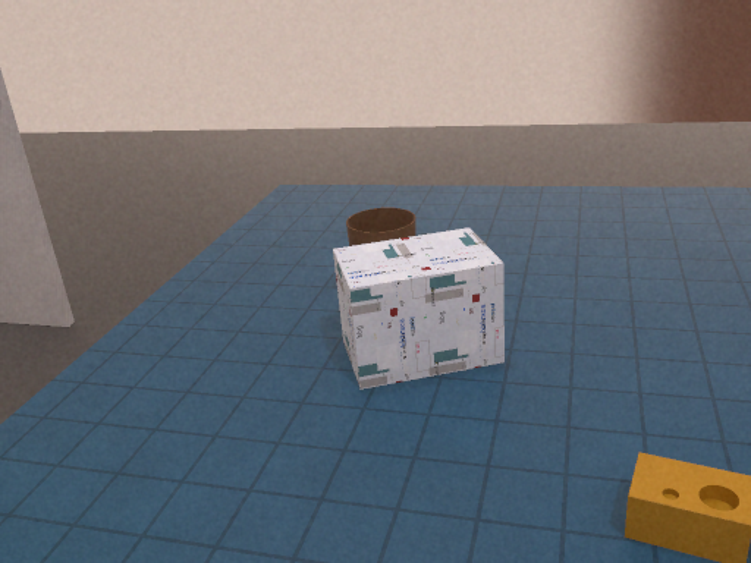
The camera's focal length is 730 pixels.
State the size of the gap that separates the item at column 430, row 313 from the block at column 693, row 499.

Around 18.2cm

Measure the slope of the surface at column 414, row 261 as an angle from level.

Around 0 deg

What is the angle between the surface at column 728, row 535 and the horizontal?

Around 90 deg

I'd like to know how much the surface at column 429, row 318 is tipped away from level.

Around 90 deg

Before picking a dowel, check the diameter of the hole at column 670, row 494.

Around 1.0cm

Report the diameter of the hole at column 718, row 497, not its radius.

Around 2.2cm

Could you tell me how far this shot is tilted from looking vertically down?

Around 65 deg

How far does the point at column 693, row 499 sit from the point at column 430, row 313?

Around 25.0cm

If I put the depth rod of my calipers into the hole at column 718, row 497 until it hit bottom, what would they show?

Around 1.1cm

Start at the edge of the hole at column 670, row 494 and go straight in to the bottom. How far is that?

Around 0.4cm

